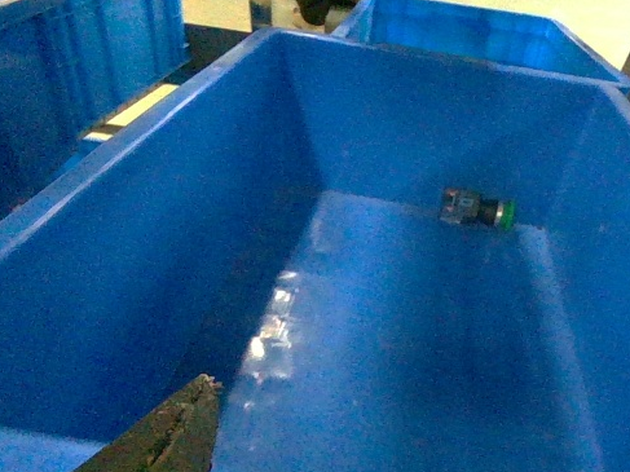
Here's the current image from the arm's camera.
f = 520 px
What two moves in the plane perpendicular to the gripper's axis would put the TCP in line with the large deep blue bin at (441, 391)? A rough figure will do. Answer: 3 cm to the right, then 21 cm down.
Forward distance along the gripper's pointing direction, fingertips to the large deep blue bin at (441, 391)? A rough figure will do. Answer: 23 cm.
